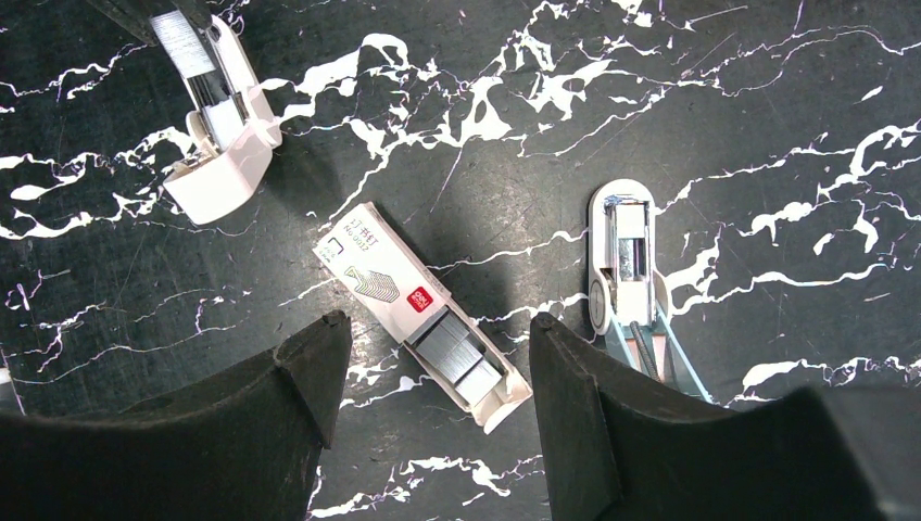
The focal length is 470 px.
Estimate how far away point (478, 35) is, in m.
0.205
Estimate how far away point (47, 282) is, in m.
0.212
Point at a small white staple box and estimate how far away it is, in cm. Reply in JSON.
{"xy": [363, 252], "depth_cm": 19.1}
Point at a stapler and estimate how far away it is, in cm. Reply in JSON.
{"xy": [231, 124], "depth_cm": 18.7}
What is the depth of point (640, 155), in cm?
21.0
